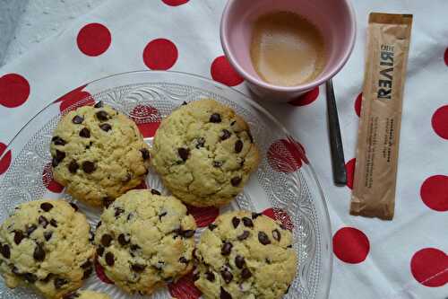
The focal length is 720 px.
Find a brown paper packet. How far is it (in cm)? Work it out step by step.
Pixel: (381, 115)
Opposite edges: (370, 215), (392, 14)
Span in the image = sqrt((392 - 370)^2 + (215 - 14)^2) = 202 px
Physical span: about 12.5 cm
Depth = focal length * physical span / span in the image = 720 * 12.5 / 202 = 44.6 cm
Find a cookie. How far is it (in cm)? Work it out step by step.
Pixel: (204, 153)
Opposite edges: (180, 107), (229, 201)
Span in the image = sqrt((229 - 180)^2 + (201 - 107)^2) = 106 px
Physical span: about 6.1 cm
Depth = focal length * physical span / span in the image = 720 * 6.1 / 106 = 41.4 cm
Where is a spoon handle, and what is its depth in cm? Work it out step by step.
Pixel: (335, 137)
Opposite edges: (328, 80), (341, 185)
Span in the image = sqrt((341 - 328)^2 + (185 - 80)^2) = 106 px
Physical span: about 6.5 cm
Depth = focal length * physical span / span in the image = 720 * 6.5 / 106 = 44.2 cm
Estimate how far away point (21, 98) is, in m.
0.448
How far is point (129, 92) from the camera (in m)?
0.437
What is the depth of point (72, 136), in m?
0.413
